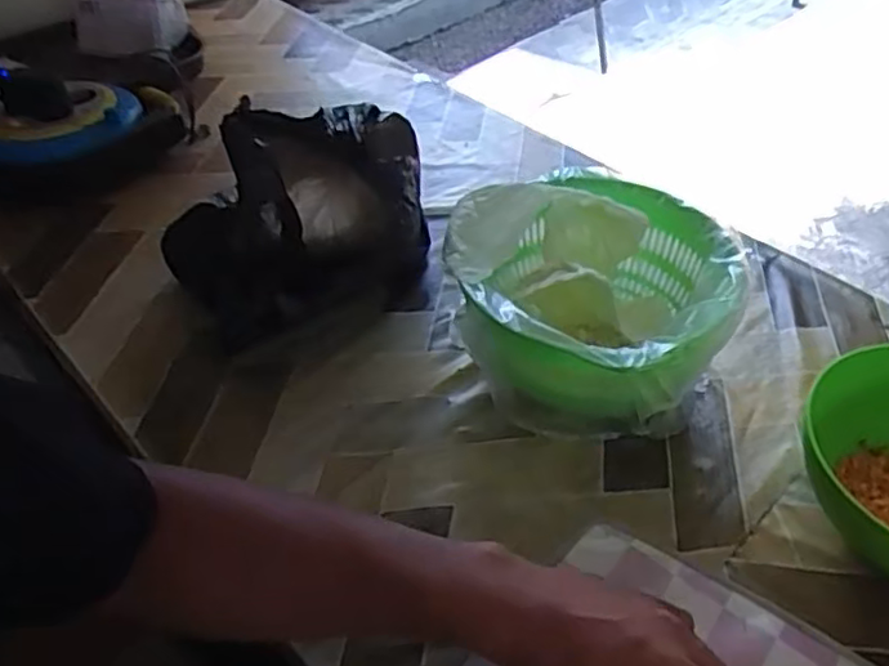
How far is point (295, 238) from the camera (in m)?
0.603
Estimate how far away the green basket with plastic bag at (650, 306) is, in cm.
64.4
